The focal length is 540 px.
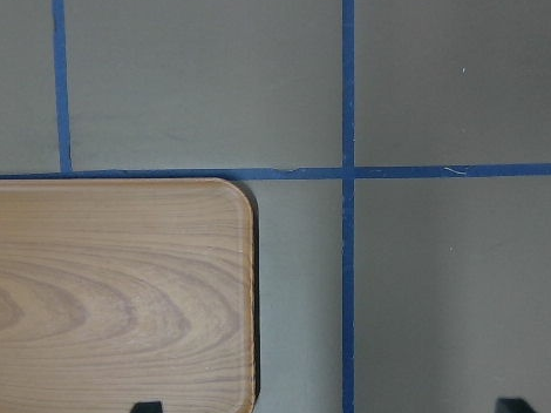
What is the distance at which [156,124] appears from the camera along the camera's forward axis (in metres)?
0.47

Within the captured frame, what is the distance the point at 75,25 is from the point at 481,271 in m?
0.41

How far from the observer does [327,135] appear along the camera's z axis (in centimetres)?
46.5

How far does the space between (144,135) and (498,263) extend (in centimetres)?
32.4

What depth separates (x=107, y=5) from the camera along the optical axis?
465mm

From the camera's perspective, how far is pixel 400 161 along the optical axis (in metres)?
0.46

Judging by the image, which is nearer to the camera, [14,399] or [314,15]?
[314,15]

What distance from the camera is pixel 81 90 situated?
471 mm

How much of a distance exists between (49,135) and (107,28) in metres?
0.10

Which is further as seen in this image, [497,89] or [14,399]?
[14,399]

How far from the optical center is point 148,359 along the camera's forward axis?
0.48 meters

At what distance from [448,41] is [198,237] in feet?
0.88

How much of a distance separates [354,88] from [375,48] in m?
0.04

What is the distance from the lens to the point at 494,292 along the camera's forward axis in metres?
0.47

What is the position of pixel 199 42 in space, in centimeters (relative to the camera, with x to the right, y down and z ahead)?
(-6.4, -13.8, 46.4)

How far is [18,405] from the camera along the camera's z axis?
1.609 ft

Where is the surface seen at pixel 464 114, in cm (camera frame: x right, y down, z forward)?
(16.0, -7.8, 45.9)

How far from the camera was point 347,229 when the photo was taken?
469 millimetres

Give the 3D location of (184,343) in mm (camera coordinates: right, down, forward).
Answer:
(-80, 121, 480)

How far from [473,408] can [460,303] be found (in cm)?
9.6
